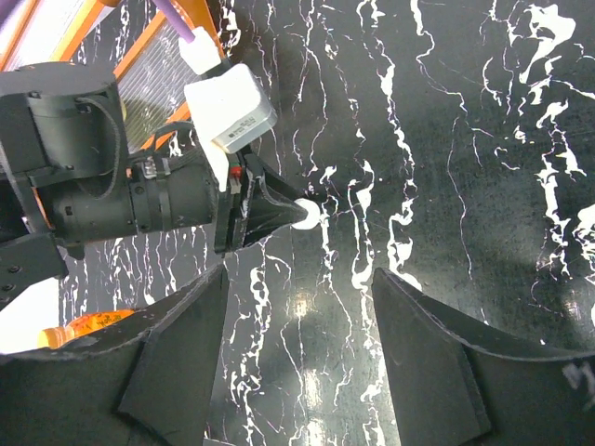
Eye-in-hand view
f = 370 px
Measured from the camera, is the spot at (220,364) farther than the spot at (330,76)?
Yep.

which is deeper the spot at (252,265) or the spot at (545,178)
Reply in plain English.
I think the spot at (252,265).

How far is the spot at (278,83) from where the picture was taken? (in cm) Round it. Reply in plain English.
Roughly 42cm from the viewpoint.

